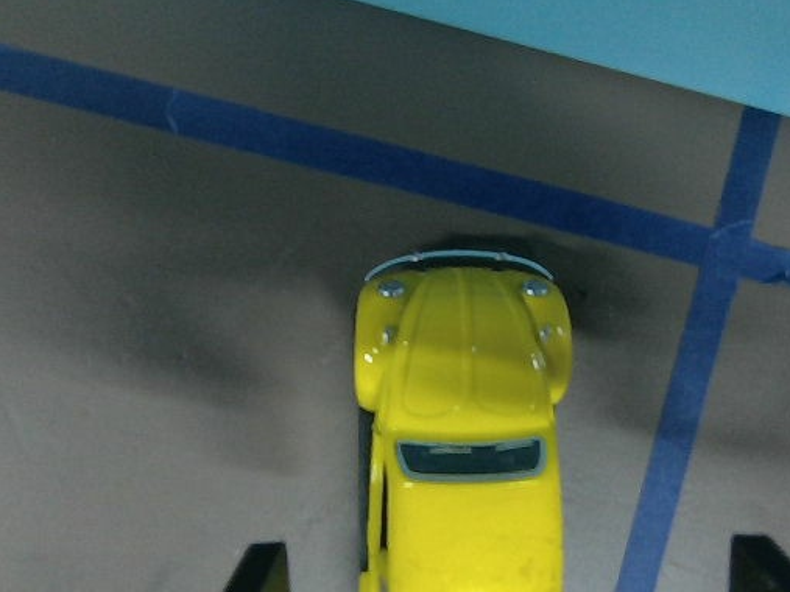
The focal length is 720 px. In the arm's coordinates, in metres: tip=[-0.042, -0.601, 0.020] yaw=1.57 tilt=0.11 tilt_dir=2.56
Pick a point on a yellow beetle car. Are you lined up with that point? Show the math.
Yellow beetle car: pixel (463, 497)
Going straight down, the gripper lands at: (505, 558)
Gap right in the image ≈ -0.010 m
Gap up in the image ≈ 0.019 m
Image right, in the arm's axes = (cos(yaw), sin(yaw)) = (cos(1.57), sin(1.57)) = (0.001, 1.000)
Image up, in the arm's axes = (-sin(yaw), cos(yaw)) = (-1.000, 0.001)
Move = gap right * image right + gap up * image up = -0.010 * (0.001, 1.000) + 0.019 * (-1.000, 0.001) = (-0.019, -0.010) m
Target = tip + move = (-0.042, -0.601) + (-0.019, -0.010) = (-0.061, -0.611) m
Length of the move = sqrt((-0.019)^2 + (-0.010)^2) = 0.021 m
Lined up (within 0.02 m)? 0.021 >= 0.02, so no
